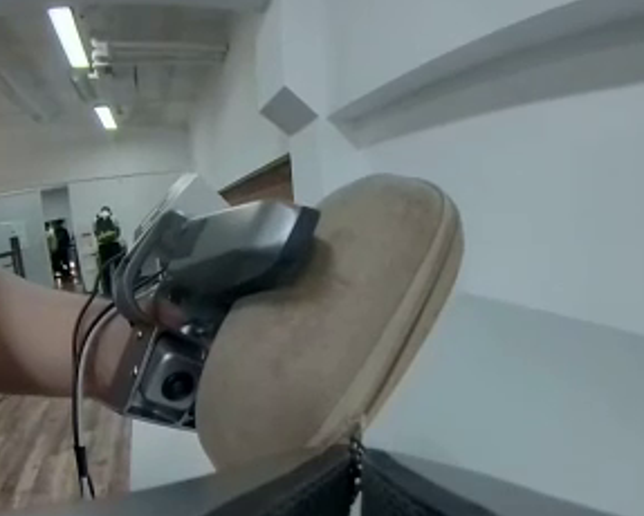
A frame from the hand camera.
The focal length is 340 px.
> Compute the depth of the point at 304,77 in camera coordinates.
1502 mm
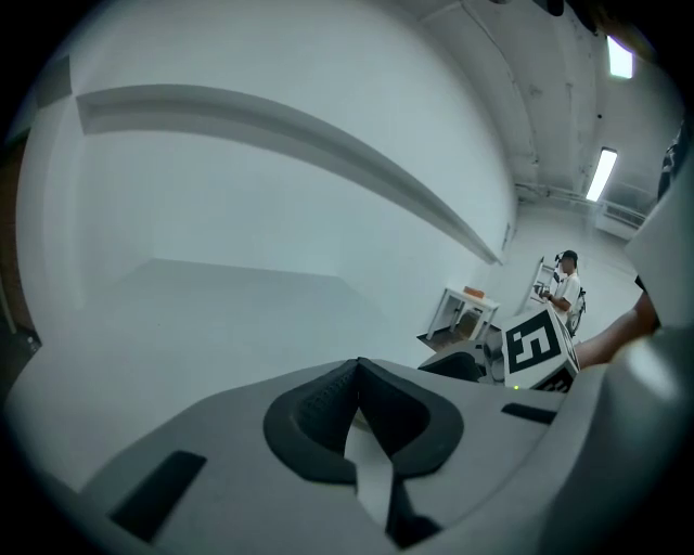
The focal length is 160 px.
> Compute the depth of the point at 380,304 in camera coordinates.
1399 mm
